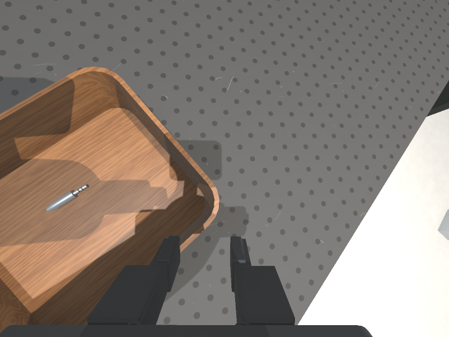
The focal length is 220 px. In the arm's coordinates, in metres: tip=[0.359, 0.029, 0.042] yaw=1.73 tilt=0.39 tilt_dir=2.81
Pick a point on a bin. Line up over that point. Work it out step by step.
Bin: at (103, 215)
Going straight down, the gripper lands at: (193, 230)
Gap right in the image ≈ -0.095 m
Gap up in the image ≈ 0.016 m
Image right, in the arm's axes = (cos(yaw), sin(yaw)) = (cos(1.73), sin(1.73)) = (-0.159, 0.987)
Image up, in the arm's axes = (-sin(yaw), cos(yaw)) = (-0.987, -0.159)
Move = gap right * image right + gap up * image up = -0.095 * (-0.159, 0.987) + 0.016 * (-0.987, -0.159) = (-0.001, -0.096) m
Target = tip + move = (0.359, 0.029) + (-0.001, -0.096) = (0.358, -0.067) m
Distance to move = sqrt((-0.001)^2 + (-0.096)^2) = 0.096 m
Lined up before moving (within 0.02 m)? 0.096 >= 0.02, so no
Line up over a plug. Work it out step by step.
Plug: at (64, 199)
Going straight down, the gripper lands at: (193, 230)
Gap right in the image ≈ -0.128 m
Gap up in the image ≈ 0.033 m
Image right, in the arm's axes = (cos(yaw), sin(yaw)) = (cos(1.73), sin(1.73)) = (-0.159, 0.987)
Image up, in the arm's axes = (-sin(yaw), cos(yaw)) = (-0.987, -0.159)
Move = gap right * image right + gap up * image up = -0.128 * (-0.159, 0.987) + 0.033 * (-0.987, -0.159) = (-0.012, -0.132) m
Target = tip + move = (0.359, 0.029) + (-0.012, -0.132) = (0.347, -0.103) m
Distance to move = sqrt((-0.012)^2 + (-0.132)^2) = 0.133 m
Lined up before moving (within 0.02 m)? 0.133 >= 0.02, so no
